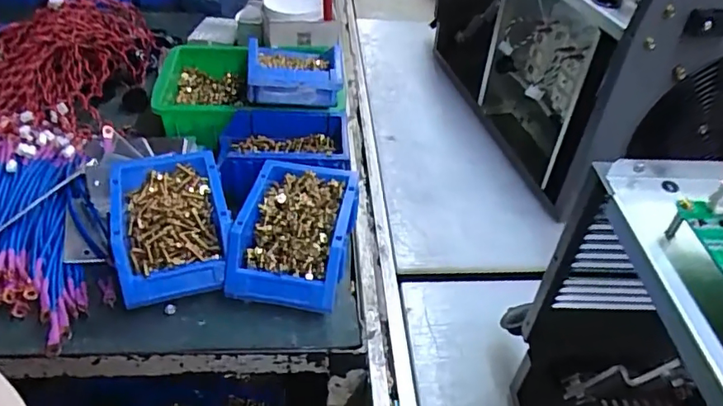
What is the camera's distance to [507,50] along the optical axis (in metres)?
0.760

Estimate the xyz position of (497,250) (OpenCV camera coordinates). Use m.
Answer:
(0.161, 0.056, 0.618)

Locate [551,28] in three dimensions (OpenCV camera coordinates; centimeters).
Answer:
(25.0, -23.0, 68.8)

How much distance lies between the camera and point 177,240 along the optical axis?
0.500 m

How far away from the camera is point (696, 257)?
28.0cm

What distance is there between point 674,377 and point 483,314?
0.199m

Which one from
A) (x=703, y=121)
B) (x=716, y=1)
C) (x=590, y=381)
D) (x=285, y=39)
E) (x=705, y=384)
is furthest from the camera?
(x=285, y=39)

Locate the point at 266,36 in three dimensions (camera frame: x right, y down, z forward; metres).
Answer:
(-0.142, -0.247, 0.776)

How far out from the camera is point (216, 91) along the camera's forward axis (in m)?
0.747

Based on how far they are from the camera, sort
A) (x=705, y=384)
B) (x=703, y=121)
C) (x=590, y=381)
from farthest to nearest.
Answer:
(x=703, y=121) → (x=590, y=381) → (x=705, y=384)

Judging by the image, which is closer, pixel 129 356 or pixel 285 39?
pixel 129 356

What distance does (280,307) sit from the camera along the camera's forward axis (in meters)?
0.514

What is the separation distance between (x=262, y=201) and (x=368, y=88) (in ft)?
1.322

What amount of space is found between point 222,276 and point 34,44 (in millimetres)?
419

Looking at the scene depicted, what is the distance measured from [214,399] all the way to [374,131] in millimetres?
477

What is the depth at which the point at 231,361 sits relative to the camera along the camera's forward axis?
0.479 meters

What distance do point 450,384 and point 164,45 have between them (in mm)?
668

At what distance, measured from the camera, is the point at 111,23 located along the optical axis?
2.515 ft

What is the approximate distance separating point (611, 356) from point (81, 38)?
2.367ft

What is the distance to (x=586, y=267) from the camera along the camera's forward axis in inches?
15.90

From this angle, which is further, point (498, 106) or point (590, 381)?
point (498, 106)

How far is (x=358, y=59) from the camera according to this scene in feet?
3.066

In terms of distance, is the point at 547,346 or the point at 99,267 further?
the point at 99,267
